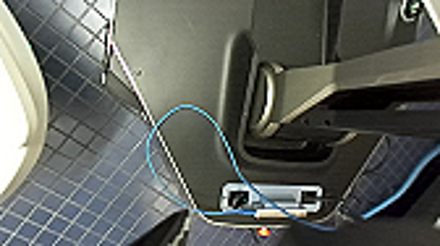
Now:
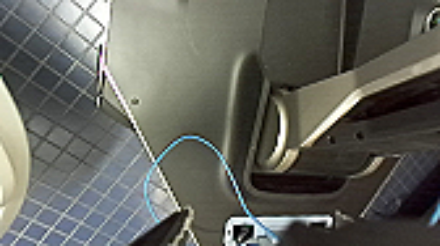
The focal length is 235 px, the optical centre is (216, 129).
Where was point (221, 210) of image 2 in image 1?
[217, 176]
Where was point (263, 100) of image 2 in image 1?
[252, 74]
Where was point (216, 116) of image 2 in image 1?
[211, 88]
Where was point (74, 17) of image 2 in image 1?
[80, 10]
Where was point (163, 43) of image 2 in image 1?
[163, 21]
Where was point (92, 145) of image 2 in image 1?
[96, 132]
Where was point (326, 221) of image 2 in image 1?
[316, 191]
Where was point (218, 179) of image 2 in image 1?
[214, 146]
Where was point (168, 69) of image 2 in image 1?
[168, 44]
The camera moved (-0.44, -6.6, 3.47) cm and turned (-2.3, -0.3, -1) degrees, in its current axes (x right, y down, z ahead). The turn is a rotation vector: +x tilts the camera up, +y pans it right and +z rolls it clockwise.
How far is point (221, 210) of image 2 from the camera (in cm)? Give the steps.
In image 1: (217, 176)
Lens distortion: small
Corrected for the turn = (217, 176) rotated by (2.3, 0.3, 1) degrees = (217, 166)
Disparity in y = 166 − 210 = -44 px
Pixels from centre = 166 − 129 = 37 px
Depth = (focal length × move down − pixels from centre × move ahead) ÷ disparity = (235 × (-6.6) − 37 × 3.47) ÷ (-44) = (-1551 − 128.39) ÷ (-44) = -1679.39 ÷ (-44) = 38.2 cm
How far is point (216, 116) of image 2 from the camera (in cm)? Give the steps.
In image 1: (211, 88)
Lens distortion: small
Corrected for the turn = (211, 88) rotated by (2.3, 0.3, 1) degrees = (213, 78)
Disparity in y = 78 − 116 = -38 px
Pixels from centre = 78 − 129 = -51 px
Depth = (focal length × move down − pixels from centre × move ahead) ÷ disparity = (235 × (-6.6) − (-51) × 3.47) ÷ (-38) = (-1551 − (-176.97)) ÷ (-38) = -1374.03 ÷ (-38) = 36.2 cm
